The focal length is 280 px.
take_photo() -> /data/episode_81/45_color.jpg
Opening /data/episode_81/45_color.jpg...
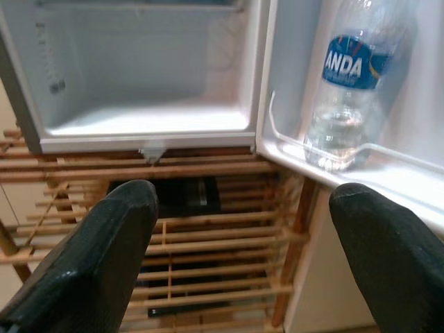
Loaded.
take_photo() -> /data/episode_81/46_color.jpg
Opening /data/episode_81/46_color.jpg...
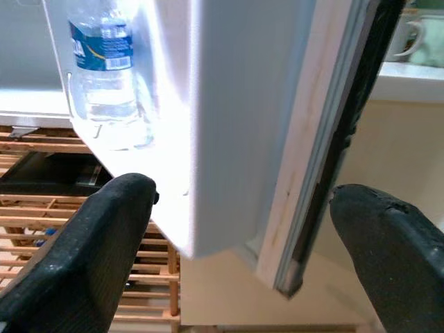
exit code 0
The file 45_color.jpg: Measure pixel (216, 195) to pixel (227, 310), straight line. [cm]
39.8 cm

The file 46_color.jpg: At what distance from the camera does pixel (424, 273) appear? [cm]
6.0 cm

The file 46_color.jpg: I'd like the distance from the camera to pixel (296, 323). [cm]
84.1 cm

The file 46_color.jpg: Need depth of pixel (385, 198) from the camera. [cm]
7.9 cm

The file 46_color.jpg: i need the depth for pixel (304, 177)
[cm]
17.3 cm

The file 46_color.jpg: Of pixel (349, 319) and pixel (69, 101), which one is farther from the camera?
pixel (349, 319)

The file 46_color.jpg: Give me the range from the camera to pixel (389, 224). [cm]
7.0 cm

